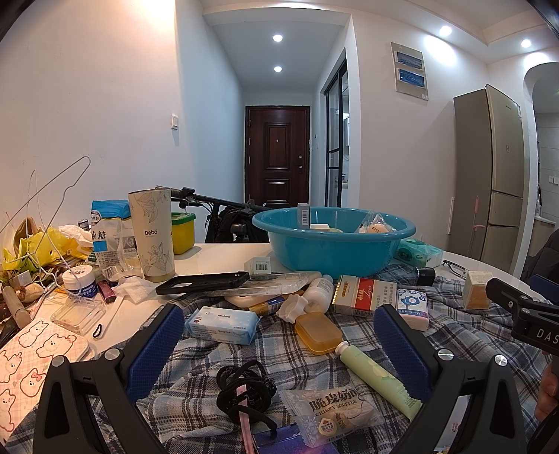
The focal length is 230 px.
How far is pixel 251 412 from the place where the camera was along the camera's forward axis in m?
0.116

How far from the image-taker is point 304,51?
210.9 cm

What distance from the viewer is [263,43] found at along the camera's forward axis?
1962mm

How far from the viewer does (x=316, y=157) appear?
3608 mm

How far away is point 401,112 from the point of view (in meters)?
1.417

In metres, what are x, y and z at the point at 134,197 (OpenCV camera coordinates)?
(-0.241, -0.052, 0.324)

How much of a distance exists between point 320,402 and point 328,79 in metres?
3.125

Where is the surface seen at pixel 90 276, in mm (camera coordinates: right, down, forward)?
(-327, 81, 288)

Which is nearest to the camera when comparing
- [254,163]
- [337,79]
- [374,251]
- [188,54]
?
[374,251]

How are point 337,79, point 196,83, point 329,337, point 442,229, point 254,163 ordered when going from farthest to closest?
point 254,163, point 337,79, point 442,229, point 196,83, point 329,337

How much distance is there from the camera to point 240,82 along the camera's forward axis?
317.3 cm

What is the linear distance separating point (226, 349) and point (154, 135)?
1191 millimetres

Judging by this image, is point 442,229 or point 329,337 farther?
point 442,229

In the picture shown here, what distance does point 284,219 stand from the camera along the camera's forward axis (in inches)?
23.06

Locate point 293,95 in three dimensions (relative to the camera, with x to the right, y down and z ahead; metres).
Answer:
(0.254, -2.458, 3.741)

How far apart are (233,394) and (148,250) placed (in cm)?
30.0

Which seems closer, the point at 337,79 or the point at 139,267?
the point at 139,267

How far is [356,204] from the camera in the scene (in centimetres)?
164.2

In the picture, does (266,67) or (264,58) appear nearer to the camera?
(264,58)

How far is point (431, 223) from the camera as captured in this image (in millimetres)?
1624

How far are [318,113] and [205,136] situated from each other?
2.153 meters

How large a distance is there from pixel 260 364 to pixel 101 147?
35.60 inches

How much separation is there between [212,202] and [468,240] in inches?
72.04
